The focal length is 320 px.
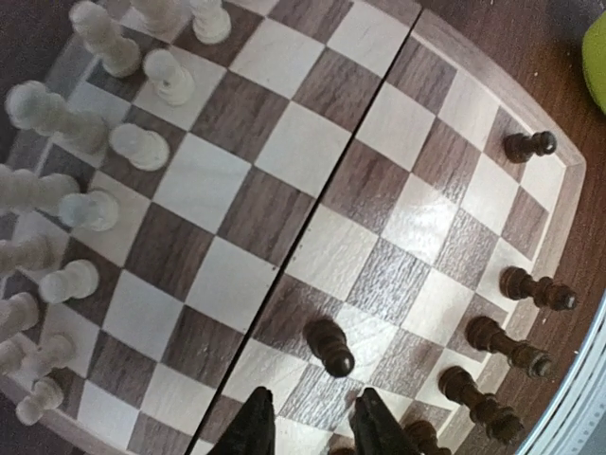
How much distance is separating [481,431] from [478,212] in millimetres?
167

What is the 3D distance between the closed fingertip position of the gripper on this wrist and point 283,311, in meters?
0.041

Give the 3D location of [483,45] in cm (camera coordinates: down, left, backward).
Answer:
(-12.2, -11.0, -15.9)

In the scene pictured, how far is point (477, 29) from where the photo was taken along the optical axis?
15.8 centimetres

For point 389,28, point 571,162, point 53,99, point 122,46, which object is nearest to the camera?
point 53,99

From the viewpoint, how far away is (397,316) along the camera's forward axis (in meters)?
0.134

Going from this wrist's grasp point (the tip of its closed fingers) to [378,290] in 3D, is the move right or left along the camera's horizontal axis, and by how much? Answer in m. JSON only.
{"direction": "right", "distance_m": 0.027}

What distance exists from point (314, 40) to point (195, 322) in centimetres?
12.8

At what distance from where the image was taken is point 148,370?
0.388 ft

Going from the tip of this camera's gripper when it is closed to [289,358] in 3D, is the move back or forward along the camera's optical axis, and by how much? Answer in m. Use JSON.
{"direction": "forward", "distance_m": 0.034}

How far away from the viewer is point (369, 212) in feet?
0.420

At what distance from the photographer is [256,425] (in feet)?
0.230

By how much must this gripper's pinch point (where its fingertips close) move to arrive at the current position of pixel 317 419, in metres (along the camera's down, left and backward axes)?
(0.032, -0.002, -0.039)

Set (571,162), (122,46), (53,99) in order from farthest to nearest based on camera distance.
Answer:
1. (571,162)
2. (122,46)
3. (53,99)

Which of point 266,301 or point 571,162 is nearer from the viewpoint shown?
point 266,301

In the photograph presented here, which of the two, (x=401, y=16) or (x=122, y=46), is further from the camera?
(x=401, y=16)

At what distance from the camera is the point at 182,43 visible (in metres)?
0.111

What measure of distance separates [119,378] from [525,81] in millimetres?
291

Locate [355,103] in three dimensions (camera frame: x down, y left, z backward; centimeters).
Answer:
(-5.5, -1.8, -12.4)

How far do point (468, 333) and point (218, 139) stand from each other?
145mm

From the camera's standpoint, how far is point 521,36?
0.539ft

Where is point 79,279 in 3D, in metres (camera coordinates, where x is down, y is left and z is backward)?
(0.017, 0.091, -0.102)

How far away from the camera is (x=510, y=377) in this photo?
0.180 metres

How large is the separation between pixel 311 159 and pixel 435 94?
67mm

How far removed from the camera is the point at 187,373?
12.1 cm

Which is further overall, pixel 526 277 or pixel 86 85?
pixel 526 277

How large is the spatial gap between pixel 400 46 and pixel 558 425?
1.081 ft
